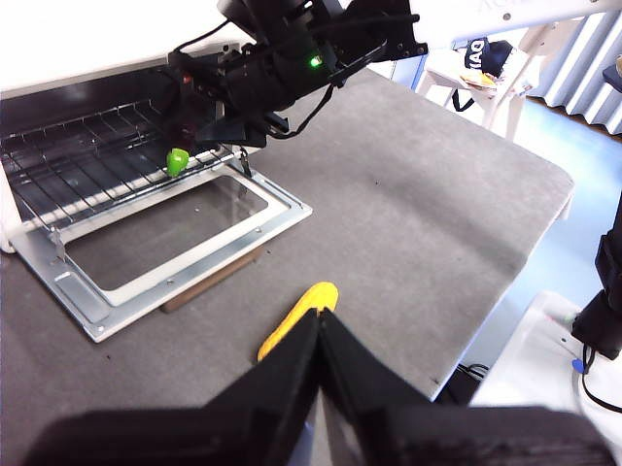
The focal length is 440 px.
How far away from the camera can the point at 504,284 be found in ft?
1.964

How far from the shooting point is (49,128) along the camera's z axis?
1.905ft

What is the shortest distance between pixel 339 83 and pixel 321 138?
0.376 meters

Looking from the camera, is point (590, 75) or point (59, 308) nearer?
point (59, 308)

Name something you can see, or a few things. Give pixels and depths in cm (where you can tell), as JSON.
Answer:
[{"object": "oven", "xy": [116, 194], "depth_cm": 51.7}, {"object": "corn", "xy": [297, 317]}]

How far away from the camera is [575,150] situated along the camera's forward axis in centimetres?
284.7

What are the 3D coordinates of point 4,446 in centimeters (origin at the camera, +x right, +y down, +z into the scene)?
(-25.2, 17.1, 35.1)

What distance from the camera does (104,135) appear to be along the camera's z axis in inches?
24.15

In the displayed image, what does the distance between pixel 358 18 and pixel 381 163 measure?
0.398m

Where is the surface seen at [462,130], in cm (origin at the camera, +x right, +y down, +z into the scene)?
(29.6, -21.3, 91.2)

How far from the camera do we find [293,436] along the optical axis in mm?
85

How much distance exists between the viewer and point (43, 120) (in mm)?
572

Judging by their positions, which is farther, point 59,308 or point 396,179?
point 396,179

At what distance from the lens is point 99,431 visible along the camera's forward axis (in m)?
0.054

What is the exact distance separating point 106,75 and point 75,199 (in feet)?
0.582

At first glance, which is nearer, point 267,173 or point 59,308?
point 59,308

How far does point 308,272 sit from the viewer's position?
1.801 ft

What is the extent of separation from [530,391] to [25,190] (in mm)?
611
